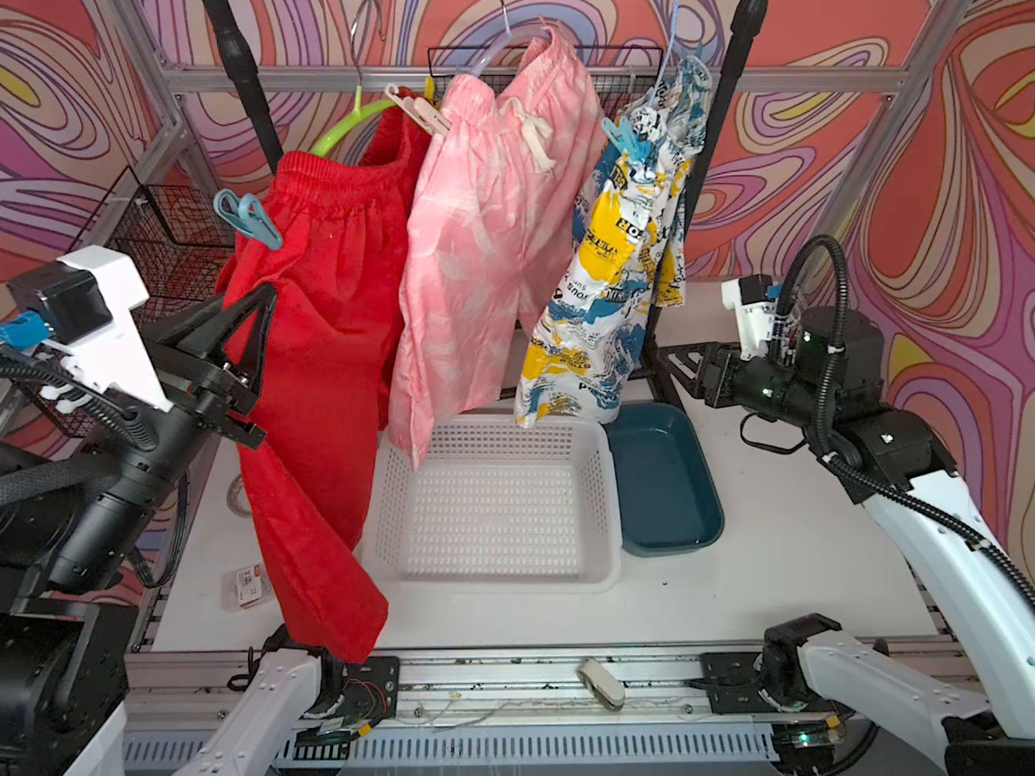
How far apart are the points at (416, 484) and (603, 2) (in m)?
0.800
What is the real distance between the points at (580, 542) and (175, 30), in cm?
99.7
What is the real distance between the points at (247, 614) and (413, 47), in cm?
88.7
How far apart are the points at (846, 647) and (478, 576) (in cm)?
46.4
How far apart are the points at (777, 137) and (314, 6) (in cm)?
80.5
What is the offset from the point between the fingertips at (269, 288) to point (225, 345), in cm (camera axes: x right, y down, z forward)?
-0.8, 4.0, -4.6
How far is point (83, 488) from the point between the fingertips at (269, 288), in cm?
16.1
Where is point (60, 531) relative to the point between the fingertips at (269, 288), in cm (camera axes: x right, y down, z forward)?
-5.4, 13.0, -12.0
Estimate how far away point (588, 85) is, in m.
0.748
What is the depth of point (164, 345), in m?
0.347
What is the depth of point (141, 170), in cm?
85.7
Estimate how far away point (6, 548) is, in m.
0.256
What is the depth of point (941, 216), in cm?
85.8
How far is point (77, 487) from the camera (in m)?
0.291
